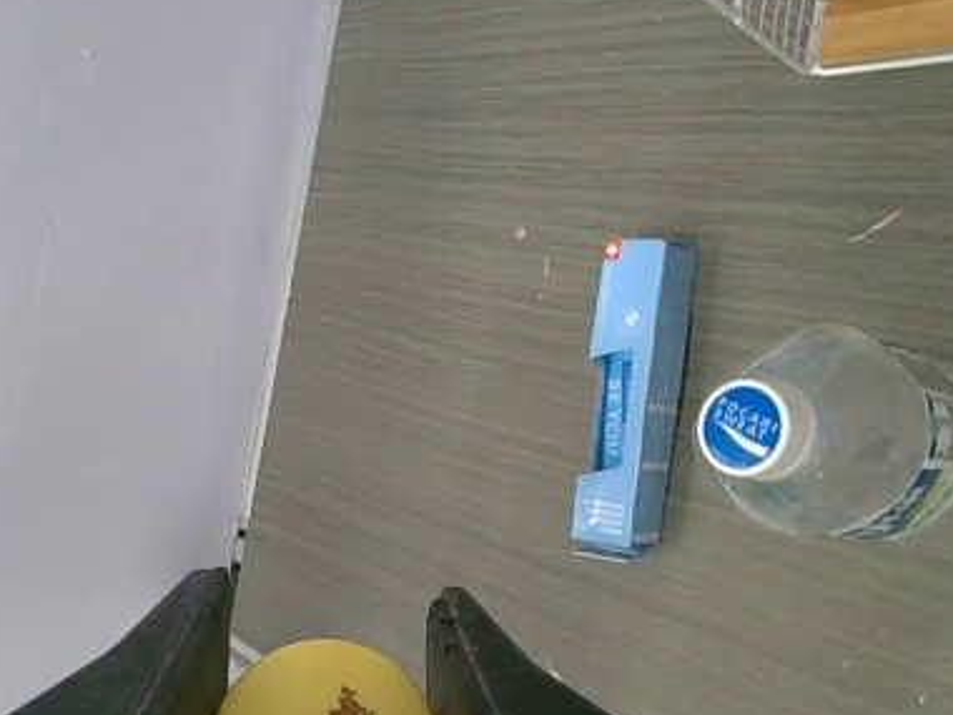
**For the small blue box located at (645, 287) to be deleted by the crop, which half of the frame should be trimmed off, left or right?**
Right

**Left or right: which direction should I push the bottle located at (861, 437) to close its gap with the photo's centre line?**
Left

